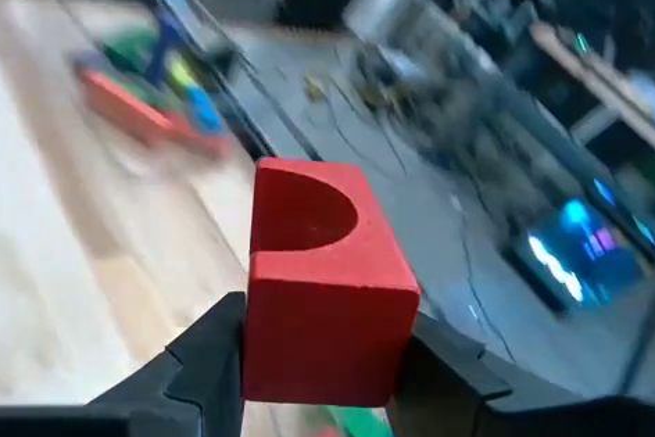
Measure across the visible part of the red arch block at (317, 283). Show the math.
Actual size ≈ 2.9 cm
Endpoints: (251, 279), (418, 290)
Apparent size = sqrt((418 - 251)^2 + (290 - 279)^2) = 167 px
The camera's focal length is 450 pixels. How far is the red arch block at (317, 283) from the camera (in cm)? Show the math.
Depth = focal length * actual size / apparent size = 450 * 2.9 / 167 = 7.8 cm
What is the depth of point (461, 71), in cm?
329.4
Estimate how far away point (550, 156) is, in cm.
289.3
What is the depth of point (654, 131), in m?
2.517
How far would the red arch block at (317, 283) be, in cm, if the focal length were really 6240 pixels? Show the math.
Depth = focal length * actual size / apparent size = 6240 * 2.9 / 167 = 108.4 cm
